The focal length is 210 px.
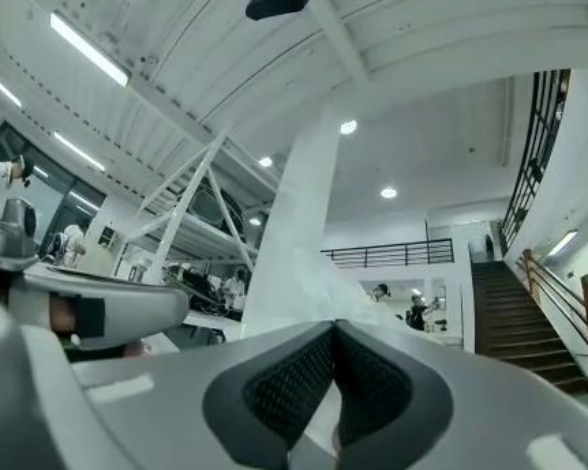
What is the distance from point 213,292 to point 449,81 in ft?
7.289

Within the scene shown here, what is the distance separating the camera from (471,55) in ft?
2.553

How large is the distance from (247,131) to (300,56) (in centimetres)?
111.1

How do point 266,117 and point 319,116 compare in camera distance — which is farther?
point 266,117

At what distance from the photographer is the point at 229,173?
4.319ft

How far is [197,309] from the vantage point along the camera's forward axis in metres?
1.272

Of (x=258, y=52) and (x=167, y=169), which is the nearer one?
(x=258, y=52)

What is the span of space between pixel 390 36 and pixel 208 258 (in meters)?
2.274

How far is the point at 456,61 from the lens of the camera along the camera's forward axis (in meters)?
0.861

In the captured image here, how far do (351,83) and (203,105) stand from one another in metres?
1.602

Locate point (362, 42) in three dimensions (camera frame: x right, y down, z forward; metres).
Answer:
(0.439, -1.434, 1.108)

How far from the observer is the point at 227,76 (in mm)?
1657

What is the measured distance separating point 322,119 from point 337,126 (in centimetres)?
18.6

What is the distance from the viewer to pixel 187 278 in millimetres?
1292

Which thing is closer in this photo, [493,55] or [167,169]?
[493,55]

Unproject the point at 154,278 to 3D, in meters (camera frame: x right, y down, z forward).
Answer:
(-0.552, 0.174, 0.764)

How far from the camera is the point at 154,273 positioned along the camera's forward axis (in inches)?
30.25

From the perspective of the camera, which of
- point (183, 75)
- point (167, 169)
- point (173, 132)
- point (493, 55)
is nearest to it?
point (493, 55)

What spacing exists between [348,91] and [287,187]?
3.293 feet

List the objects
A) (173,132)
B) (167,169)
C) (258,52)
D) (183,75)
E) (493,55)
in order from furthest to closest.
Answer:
(167,169), (173,132), (183,75), (258,52), (493,55)

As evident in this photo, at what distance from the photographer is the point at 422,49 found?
0.982m

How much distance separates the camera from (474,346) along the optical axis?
1488 mm

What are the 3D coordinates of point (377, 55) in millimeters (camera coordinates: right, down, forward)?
(574, -1384, 1155)
